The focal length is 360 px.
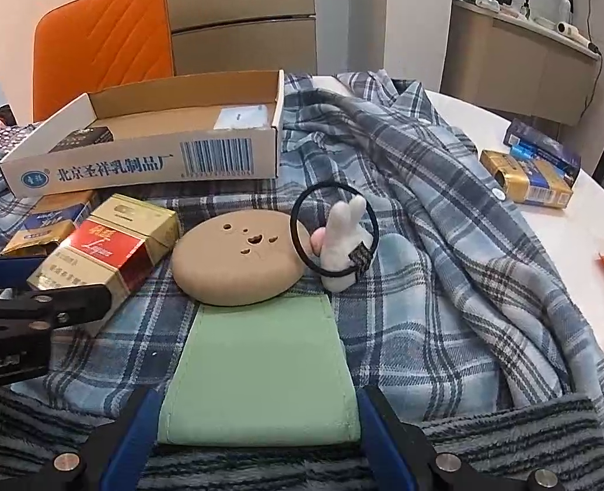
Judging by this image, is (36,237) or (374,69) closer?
(36,237)

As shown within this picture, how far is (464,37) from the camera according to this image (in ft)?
3.57

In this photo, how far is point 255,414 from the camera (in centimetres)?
10.7

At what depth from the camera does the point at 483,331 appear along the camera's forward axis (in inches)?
6.65

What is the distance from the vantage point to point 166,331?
185mm

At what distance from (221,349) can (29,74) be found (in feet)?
6.18

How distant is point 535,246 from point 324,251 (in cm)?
14.0

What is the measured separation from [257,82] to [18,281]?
31.2 cm

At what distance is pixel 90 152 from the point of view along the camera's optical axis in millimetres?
225

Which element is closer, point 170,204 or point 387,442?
point 387,442

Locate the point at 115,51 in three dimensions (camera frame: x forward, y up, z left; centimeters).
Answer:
(55.5, 39.4, 34.1)

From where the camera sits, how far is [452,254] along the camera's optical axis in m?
0.21

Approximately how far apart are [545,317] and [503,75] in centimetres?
139.0

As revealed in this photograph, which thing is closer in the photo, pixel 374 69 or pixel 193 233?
pixel 193 233

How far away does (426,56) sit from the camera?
3.633ft

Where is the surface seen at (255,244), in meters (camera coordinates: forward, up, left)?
(0.203, 0.001, 0.026)

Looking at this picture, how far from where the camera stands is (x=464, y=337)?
0.593 feet

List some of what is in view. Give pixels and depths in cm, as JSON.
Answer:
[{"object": "green cloth strip", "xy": [261, 370], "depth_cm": 12.8}, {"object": "white rabbit", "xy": [342, 244], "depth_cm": 19.5}, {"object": "tan round cushion", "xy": [237, 259], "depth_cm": 19.2}]
